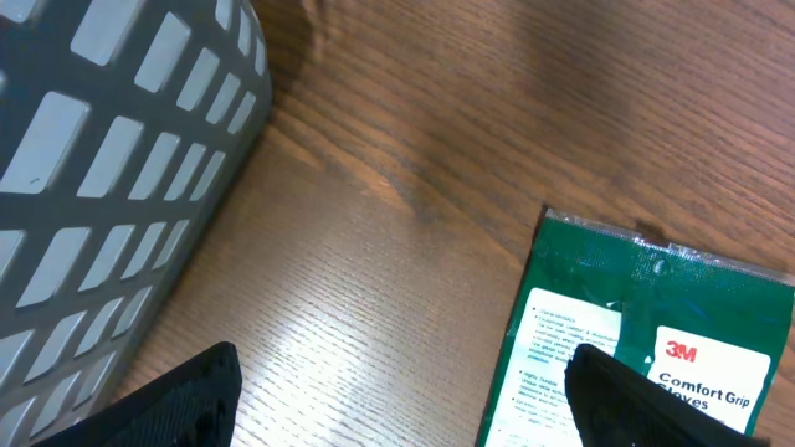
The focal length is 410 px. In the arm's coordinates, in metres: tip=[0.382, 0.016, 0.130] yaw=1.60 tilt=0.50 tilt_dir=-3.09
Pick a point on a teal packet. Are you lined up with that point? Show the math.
Teal packet: pixel (680, 309)
Going straight down, the gripper lands at: (401, 293)
Offset right in the image ≈ 0.149 m
Offset up in the image ≈ -0.005 m
Image right, in the arm's axes = (cos(yaw), sin(yaw)) = (cos(1.60), sin(1.60)) = (-0.029, 1.000)
Image up, in the arm's axes = (-sin(yaw), cos(yaw)) = (-1.000, -0.029)
Move = offset right × image right + offset up × image up = 0.149 × (-0.029, 1.000) + (-0.005) × (-1.000, -0.029) = (0.001, 0.149) m
Target = tip + move = (0.382, 0.016) + (0.001, 0.149) = (0.383, 0.165) m
Distance to move = √(0.001² + 0.149²) = 0.149 m
Lined up (within 0.02 m)? 0.149 ≥ 0.02, so no
